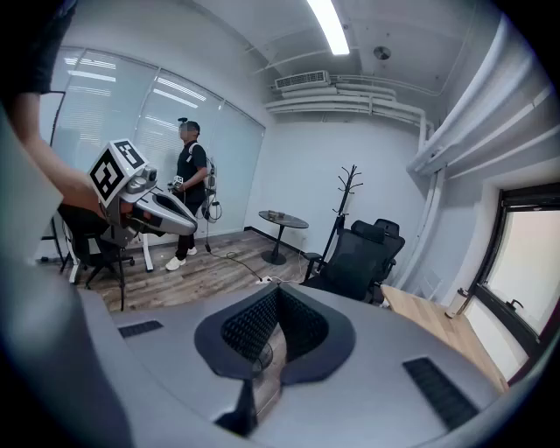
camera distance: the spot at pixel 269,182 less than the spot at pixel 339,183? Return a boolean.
false
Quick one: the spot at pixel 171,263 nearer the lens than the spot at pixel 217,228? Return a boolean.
true
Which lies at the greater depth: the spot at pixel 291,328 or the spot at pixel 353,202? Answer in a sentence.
The spot at pixel 353,202 lies farther out.
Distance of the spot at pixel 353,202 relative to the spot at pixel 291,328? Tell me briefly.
approx 2.21 metres
